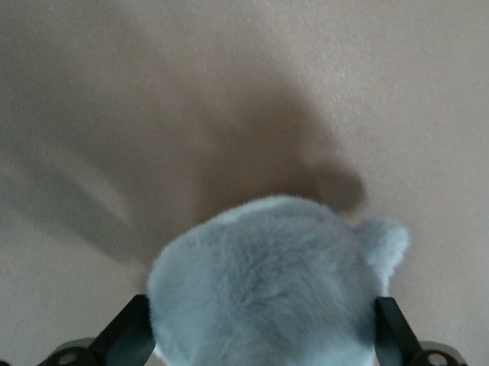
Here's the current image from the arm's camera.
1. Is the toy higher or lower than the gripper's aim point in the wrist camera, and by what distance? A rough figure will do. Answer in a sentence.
Go 3 cm up.
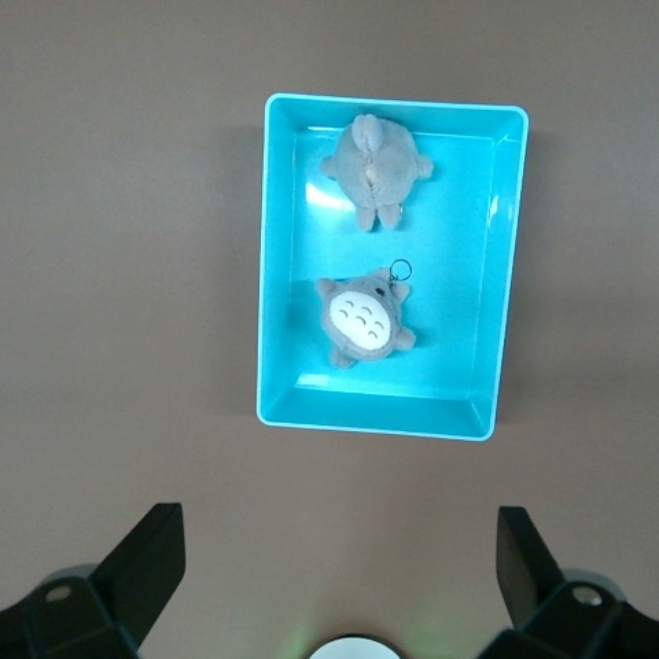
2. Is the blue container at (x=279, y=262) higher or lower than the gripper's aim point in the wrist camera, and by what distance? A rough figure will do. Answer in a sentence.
Go 10 cm up.
